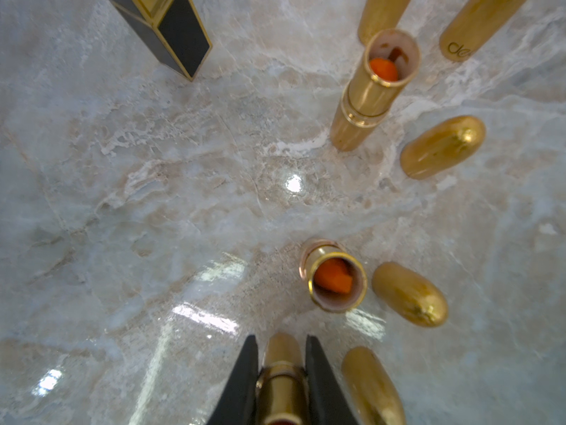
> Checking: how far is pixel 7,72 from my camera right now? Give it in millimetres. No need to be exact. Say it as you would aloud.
One hundred thirty-nine millimetres.
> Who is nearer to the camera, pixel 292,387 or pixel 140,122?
Pixel 292,387.
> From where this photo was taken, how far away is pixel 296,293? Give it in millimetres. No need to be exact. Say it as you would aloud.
One hundred twenty-five millimetres.
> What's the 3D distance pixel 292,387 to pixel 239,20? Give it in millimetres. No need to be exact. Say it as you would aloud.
One hundred sixty-five millimetres.
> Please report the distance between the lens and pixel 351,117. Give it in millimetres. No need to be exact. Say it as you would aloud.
Ninety-two millimetres.
